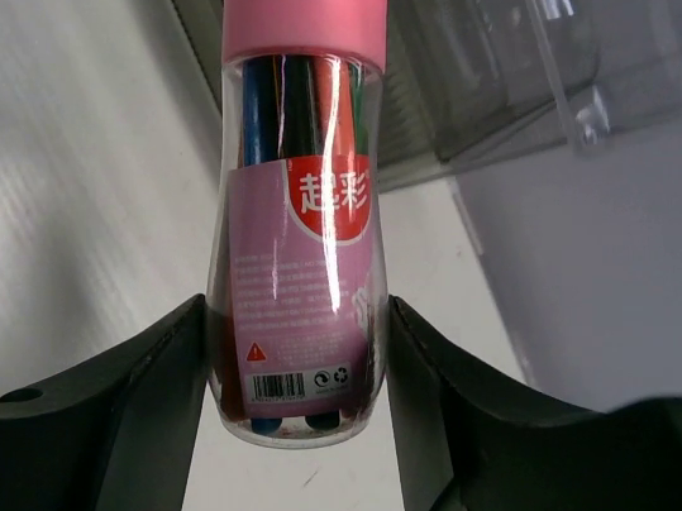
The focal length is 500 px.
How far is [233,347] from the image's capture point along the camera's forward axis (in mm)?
112

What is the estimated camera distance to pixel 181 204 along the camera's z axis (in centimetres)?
30.7

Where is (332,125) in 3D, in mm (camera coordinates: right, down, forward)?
(-2, -29, 109)

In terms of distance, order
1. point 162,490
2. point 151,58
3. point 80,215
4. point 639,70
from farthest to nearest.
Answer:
1. point 639,70
2. point 151,58
3. point 80,215
4. point 162,490

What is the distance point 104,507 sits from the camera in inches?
2.86

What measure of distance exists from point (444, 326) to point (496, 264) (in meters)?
0.104

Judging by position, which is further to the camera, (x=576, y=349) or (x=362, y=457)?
(x=576, y=349)

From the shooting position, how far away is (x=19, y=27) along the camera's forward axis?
25.7cm

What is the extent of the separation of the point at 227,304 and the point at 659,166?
0.381 metres

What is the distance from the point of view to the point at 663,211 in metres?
0.390

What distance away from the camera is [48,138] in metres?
0.261

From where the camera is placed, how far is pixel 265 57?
0.107 metres

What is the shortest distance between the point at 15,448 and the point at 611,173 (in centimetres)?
44.1

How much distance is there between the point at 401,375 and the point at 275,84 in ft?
0.238

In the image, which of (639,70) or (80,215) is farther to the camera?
(639,70)

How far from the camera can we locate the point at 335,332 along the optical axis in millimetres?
112

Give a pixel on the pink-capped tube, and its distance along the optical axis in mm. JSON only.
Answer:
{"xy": [300, 195], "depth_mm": 108}

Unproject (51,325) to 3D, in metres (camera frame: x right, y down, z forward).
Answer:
(-0.153, 0.037, 0.253)
